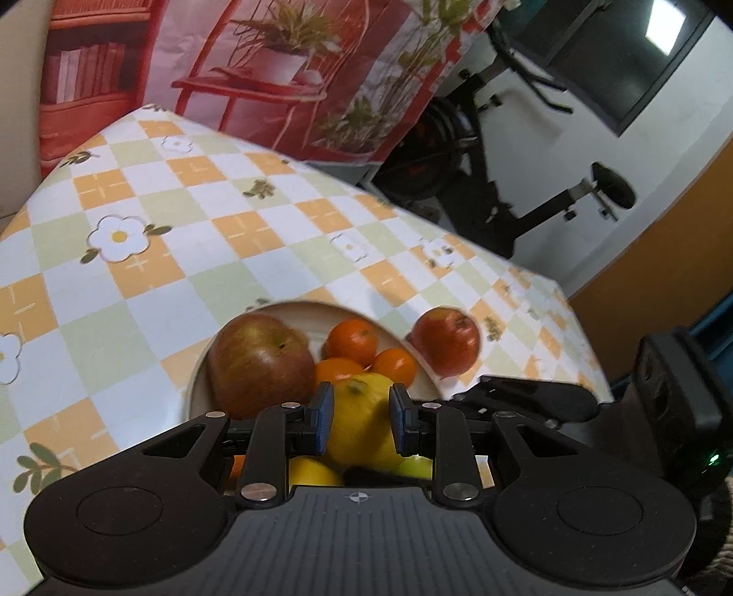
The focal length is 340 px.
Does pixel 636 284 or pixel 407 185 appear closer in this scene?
pixel 636 284

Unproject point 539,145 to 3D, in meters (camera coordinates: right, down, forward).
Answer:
(0.800, -0.732, 1.240)

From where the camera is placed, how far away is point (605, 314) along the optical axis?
83.4cm

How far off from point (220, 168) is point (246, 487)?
0.372 metres

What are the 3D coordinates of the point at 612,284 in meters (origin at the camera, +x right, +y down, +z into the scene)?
(0.740, -0.074, 0.800)

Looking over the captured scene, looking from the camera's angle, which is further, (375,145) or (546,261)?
(546,261)

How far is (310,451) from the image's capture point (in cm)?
10.5

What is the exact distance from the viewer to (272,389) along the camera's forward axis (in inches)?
6.64

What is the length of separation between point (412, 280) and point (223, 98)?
2.019 ft

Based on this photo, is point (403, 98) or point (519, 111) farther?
point (519, 111)

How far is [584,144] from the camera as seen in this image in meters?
1.113

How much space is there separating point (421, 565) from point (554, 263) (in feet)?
5.387

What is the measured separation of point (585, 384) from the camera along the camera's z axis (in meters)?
0.489

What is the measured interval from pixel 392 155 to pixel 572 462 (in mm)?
1507

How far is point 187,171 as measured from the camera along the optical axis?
315 mm

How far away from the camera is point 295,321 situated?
0.252m

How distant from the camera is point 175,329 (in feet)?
0.707

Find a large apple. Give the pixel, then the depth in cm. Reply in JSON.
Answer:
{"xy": [261, 362], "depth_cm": 16.8}
